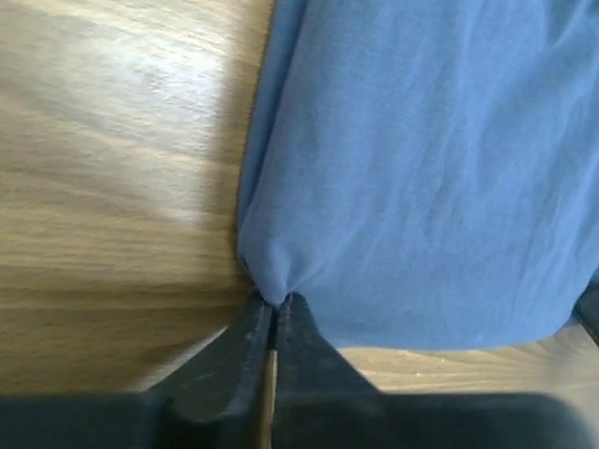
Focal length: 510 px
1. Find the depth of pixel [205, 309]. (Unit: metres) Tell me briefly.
Roughly 0.142 meters from the viewpoint.
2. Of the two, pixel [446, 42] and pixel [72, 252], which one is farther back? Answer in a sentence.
The farther one is pixel [446, 42].
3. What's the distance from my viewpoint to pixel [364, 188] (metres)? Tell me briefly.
Somewhere near 0.155 meters.
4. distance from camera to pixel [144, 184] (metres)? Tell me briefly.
0.122 meters.
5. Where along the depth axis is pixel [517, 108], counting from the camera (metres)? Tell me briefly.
Somewhere near 0.192 meters.
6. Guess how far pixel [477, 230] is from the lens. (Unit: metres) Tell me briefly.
Maybe 0.196 meters.
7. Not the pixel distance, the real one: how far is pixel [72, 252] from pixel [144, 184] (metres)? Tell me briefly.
Around 0.023 meters.
